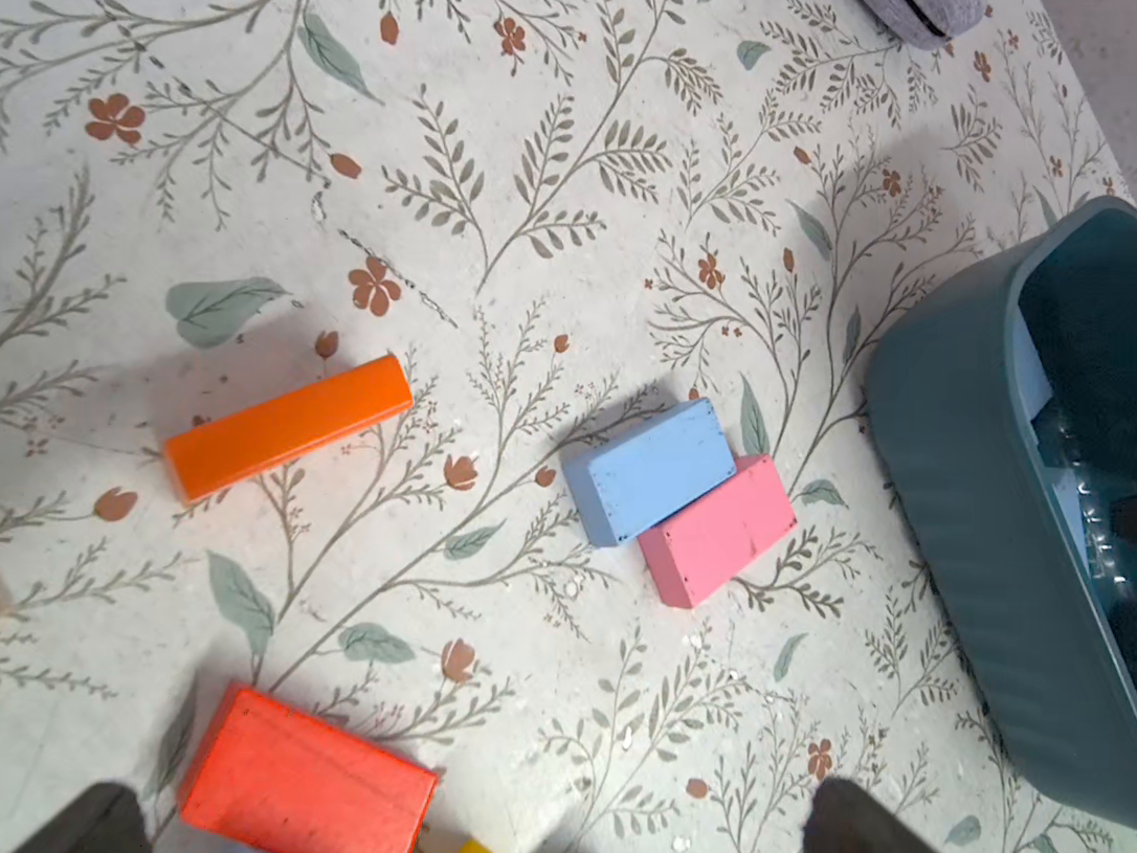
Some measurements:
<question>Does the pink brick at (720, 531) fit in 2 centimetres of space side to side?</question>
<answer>No.</answer>
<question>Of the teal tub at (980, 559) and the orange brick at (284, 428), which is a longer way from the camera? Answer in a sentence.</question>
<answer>Of the pair the teal tub at (980, 559) and the orange brick at (284, 428), the one farther out is the teal tub.</answer>
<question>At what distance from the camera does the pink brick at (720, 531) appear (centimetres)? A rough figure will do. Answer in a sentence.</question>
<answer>The pink brick at (720, 531) sits 25 centimetres from the camera.</answer>
